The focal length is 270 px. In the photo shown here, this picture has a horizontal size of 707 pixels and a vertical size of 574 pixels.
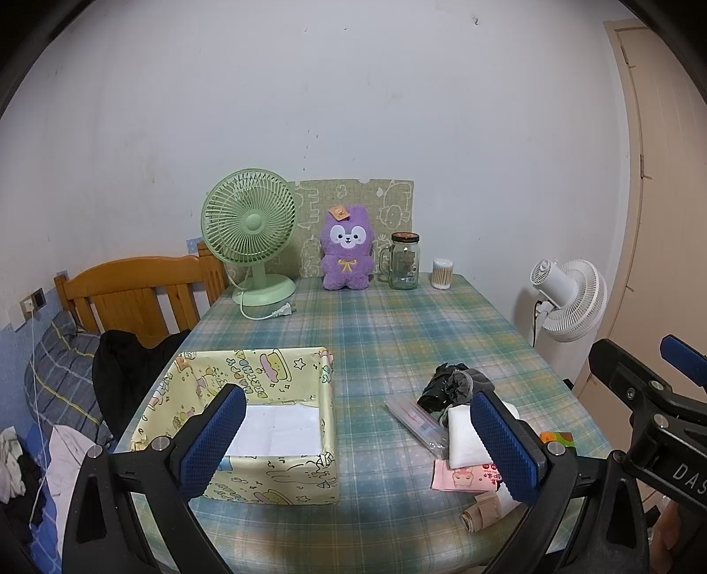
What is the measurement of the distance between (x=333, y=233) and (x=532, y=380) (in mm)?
560

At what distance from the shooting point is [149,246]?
27.12 inches

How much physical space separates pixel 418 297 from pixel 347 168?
39.5 centimetres

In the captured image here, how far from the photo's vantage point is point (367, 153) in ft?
2.122

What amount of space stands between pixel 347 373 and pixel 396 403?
4.40 inches

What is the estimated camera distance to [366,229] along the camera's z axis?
690 mm

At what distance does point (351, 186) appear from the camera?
689 millimetres

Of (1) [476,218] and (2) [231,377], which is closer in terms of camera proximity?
(2) [231,377]

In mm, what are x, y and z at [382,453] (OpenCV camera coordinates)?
(30, 170, 288)

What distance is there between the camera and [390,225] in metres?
0.747

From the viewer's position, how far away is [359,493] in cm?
23.9

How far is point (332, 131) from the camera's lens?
610 millimetres

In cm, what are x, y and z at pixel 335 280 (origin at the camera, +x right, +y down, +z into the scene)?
(-5.3, -7.3, 68.9)

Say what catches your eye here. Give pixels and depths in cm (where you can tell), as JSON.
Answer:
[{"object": "yellow cartoon-print fabric box", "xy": [283, 367], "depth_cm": 31.3}, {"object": "wooden chair", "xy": [133, 296], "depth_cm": 72.7}, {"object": "cotton-swab tub", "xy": [442, 274], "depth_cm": 69.0}, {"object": "purple plush toy", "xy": [347, 250], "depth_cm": 67.0}, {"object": "glass jar", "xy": [404, 261]}, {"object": "green desk fan", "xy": [250, 234], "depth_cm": 51.5}]

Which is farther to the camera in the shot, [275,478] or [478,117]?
[478,117]

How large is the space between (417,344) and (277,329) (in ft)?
0.913

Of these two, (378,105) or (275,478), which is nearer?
(275,478)

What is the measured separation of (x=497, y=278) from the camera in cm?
84.3
